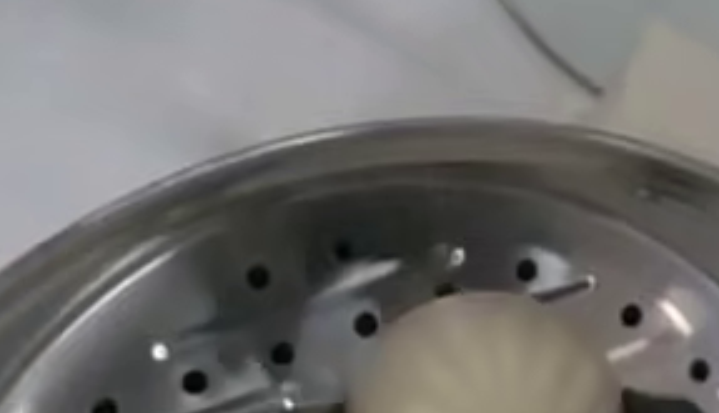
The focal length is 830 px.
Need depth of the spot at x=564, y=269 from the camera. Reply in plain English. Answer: 25.0 centimeters from the camera.
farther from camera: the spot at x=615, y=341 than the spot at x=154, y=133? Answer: no
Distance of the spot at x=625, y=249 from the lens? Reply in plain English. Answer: Close to 24.7 centimeters.
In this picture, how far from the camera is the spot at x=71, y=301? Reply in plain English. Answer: Around 24.7 centimeters.
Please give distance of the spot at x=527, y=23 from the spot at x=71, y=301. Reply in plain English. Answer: Estimated: 24.7 centimeters.
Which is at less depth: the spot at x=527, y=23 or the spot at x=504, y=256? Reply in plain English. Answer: It's the spot at x=504, y=256.
